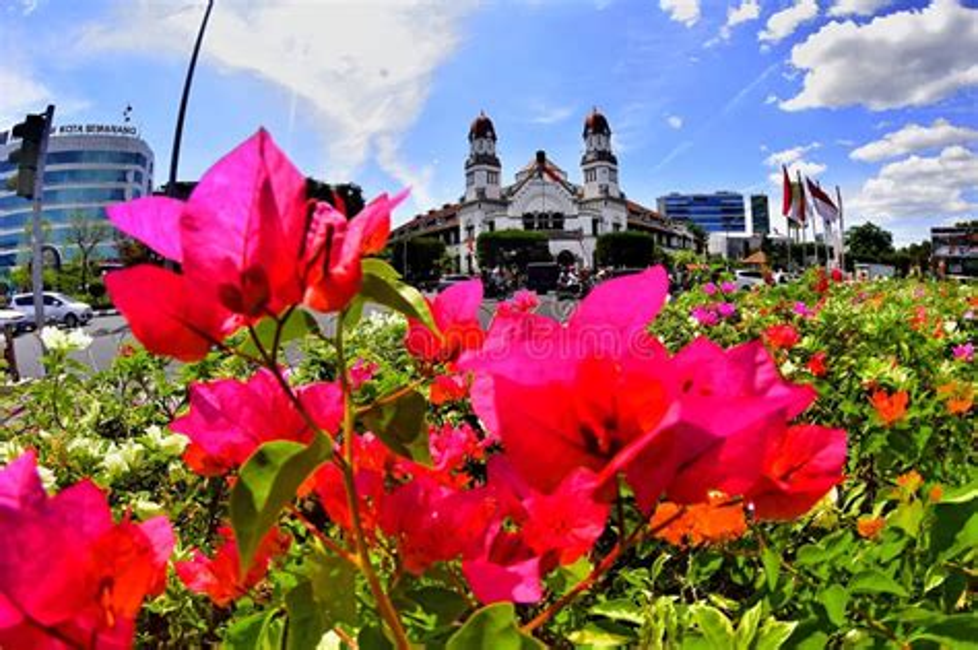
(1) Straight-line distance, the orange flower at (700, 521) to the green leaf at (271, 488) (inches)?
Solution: 7.6 in
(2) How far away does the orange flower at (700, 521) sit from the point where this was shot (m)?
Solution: 0.421 m
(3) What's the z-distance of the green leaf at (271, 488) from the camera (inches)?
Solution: 12.4 in
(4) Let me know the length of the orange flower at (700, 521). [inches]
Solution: 1.6 in
